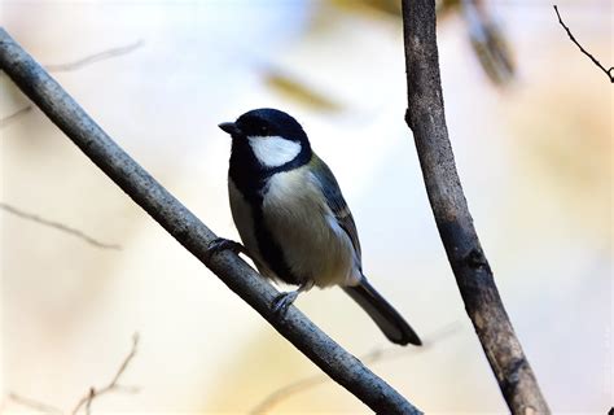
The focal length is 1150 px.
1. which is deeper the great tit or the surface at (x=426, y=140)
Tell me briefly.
I think the great tit.
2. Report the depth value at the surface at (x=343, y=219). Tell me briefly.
Somewhere near 519 millimeters.
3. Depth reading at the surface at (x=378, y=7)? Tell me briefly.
439 millimeters.
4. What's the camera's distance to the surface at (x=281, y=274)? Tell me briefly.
The camera is 506 millimeters from the surface at (x=281, y=274).
